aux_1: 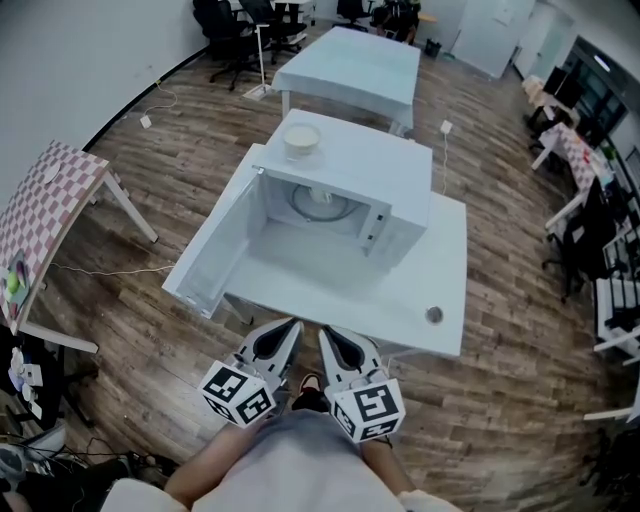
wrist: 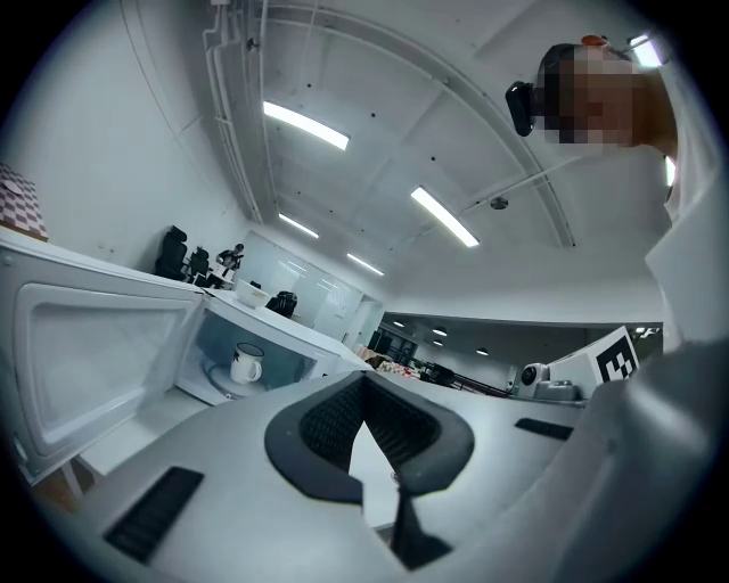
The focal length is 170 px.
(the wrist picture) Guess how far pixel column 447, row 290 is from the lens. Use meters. The depth is 3.98 m.
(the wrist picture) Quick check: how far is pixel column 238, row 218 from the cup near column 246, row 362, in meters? Approximately 5.63 m.
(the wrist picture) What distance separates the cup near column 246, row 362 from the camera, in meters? Around 0.36 m.
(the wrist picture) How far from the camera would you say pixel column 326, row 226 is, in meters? Somewhere near 5.48 m.
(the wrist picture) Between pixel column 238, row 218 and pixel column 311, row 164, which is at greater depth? My answer is pixel column 238, row 218.
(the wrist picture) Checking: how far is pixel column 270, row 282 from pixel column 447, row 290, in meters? It comes to 4.99 m.
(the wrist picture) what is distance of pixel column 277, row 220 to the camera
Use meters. Maybe 5.30 m.
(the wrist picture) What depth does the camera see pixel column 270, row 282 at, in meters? That's 4.89 m.
